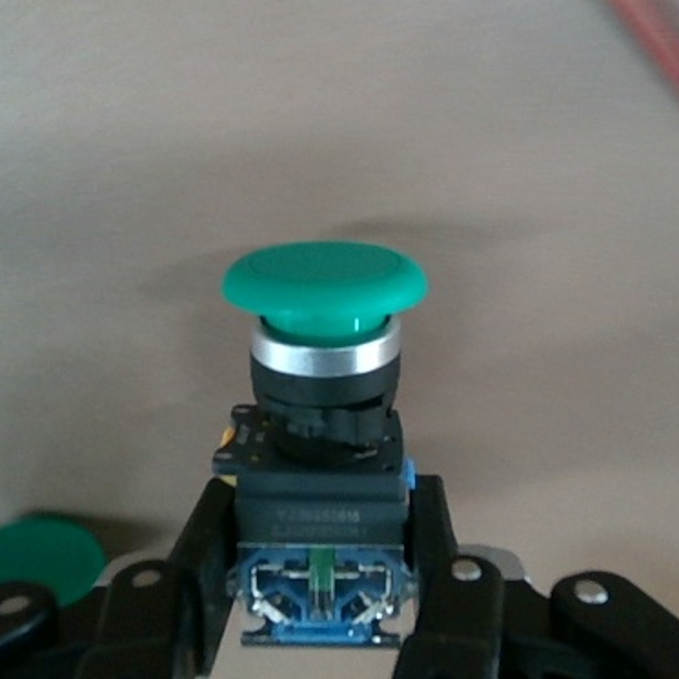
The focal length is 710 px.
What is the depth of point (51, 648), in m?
0.11
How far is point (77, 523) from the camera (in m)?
0.18
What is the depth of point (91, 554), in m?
0.17
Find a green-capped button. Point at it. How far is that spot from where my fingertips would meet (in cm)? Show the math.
Where the fingertips would meet: pixel (325, 516), depth ≈ 16.4 cm
Green-capped button: pixel (317, 292), depth ≈ 12.6 cm
Ahead = object depth - fingertip depth = 12.6 - 16.4 = -3.8 cm
Right of the fingertips ≈ 0.1 cm
Down from the fingertips ≈ -5.5 cm
Distance = √(ahead² + right² + down²) = √((-3.8)² + 0.1² + (-5.5)²) = 6.7 cm
